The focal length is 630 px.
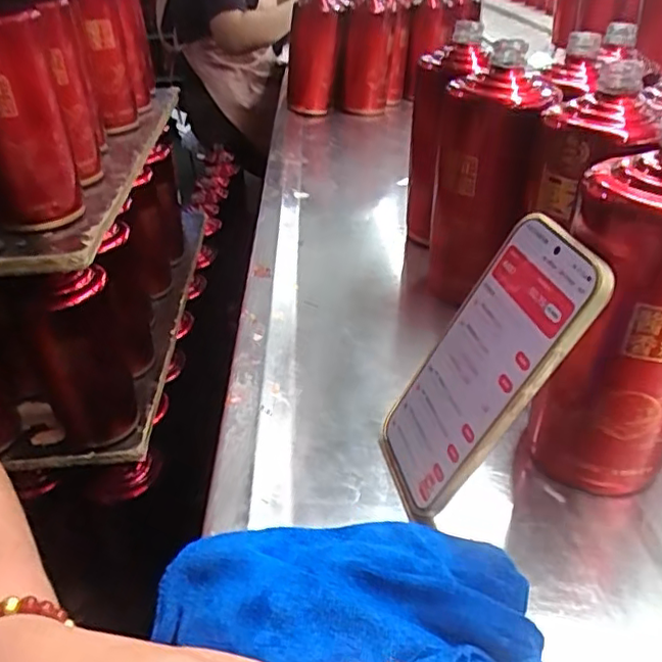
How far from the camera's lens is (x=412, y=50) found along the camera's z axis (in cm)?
97.3

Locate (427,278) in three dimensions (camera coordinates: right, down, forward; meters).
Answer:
(0.086, -0.047, 0.556)

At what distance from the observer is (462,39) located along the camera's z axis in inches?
20.49

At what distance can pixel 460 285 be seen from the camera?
53.7 centimetres

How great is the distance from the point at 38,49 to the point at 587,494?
493mm

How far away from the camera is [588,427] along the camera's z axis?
0.333 m

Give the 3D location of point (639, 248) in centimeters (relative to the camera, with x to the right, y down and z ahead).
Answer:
(14.2, -3.8, 28.9)

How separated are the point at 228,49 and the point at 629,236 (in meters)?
1.160

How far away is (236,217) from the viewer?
1.516 m

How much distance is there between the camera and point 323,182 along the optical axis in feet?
2.600

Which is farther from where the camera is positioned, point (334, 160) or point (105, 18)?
point (334, 160)

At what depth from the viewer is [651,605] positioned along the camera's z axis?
30.0cm

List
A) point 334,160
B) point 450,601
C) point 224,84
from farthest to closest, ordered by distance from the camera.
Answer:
point 224,84
point 334,160
point 450,601

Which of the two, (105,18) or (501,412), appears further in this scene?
(105,18)

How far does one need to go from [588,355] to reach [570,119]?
164mm

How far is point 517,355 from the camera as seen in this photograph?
305 mm

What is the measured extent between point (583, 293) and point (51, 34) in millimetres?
457

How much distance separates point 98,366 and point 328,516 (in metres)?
0.302

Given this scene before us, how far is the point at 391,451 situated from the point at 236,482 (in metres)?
0.094

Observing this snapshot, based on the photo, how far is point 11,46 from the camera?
451 millimetres

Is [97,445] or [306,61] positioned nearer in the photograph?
[97,445]

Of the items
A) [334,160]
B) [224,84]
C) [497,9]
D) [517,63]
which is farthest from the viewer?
[497,9]

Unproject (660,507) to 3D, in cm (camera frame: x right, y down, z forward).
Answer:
(18.4, 9.8, 35.0)
